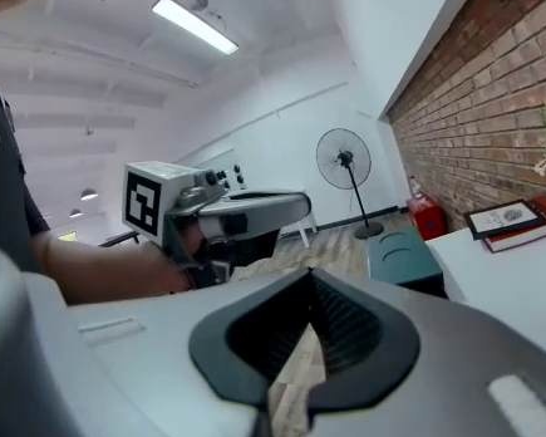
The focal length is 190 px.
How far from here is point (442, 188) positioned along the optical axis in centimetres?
104.9

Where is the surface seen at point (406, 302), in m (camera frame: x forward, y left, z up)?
(0.066, -0.053, -0.038)

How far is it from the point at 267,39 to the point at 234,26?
0.664 meters

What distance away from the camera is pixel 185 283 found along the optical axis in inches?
8.73

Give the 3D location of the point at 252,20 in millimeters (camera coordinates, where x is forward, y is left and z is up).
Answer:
(1762, 431, 2636)

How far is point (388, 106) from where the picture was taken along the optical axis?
1429mm

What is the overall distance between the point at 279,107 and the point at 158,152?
3382 mm

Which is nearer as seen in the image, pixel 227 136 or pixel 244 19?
pixel 244 19

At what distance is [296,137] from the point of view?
2.839 meters

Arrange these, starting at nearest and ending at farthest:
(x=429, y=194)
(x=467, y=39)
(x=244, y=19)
(x=467, y=39) → (x=429, y=194) → (x=244, y=19)

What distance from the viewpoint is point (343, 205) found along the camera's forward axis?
2.906 m

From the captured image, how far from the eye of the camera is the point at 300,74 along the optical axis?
243.3 cm

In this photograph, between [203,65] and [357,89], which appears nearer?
[357,89]

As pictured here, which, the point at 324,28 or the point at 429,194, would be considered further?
the point at 324,28

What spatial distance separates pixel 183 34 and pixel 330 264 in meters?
3.668

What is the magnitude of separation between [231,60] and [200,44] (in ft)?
2.450

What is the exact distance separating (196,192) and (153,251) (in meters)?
0.084

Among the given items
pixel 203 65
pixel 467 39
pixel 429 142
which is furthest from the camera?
pixel 203 65

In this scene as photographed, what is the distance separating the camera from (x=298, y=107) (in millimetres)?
2650

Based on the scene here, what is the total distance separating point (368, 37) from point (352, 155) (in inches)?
54.30

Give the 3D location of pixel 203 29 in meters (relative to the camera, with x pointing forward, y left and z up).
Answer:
(1.423, 0.877, 1.955)

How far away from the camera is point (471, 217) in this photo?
0.376 metres

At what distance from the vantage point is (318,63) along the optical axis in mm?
2254
